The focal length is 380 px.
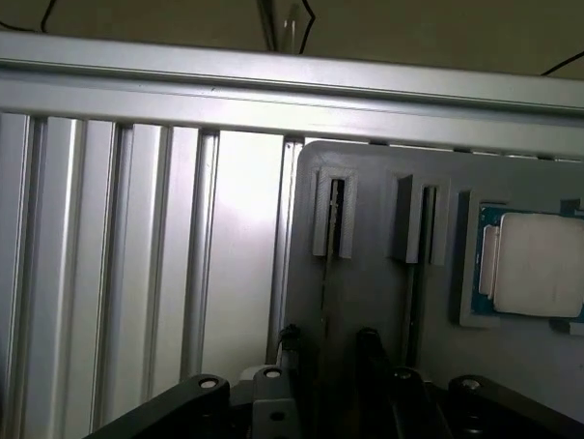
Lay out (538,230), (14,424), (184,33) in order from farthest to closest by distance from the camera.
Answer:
(184,33)
(14,424)
(538,230)

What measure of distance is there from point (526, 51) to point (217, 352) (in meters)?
1.234

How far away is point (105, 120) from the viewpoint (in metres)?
0.179

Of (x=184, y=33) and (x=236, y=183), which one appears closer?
(x=236, y=183)

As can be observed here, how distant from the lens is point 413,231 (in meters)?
0.148

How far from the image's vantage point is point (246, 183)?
179mm

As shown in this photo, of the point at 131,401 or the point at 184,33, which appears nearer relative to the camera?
the point at 131,401

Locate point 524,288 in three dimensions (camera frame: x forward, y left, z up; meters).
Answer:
(0.154, -0.096, -0.029)

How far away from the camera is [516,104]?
0.178 meters

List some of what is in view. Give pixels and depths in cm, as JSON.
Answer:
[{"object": "ram", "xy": [325, 282], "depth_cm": 16.4}]

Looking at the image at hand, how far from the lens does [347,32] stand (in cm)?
104.7

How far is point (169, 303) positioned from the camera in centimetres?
17.8

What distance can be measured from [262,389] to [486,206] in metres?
0.120

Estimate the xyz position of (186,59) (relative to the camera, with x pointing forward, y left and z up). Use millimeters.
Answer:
(178, 49, 74)

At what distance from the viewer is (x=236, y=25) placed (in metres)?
1.056

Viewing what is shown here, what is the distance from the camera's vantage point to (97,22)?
1.053 meters

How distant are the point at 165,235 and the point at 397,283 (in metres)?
0.109

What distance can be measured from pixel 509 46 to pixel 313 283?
118.2cm
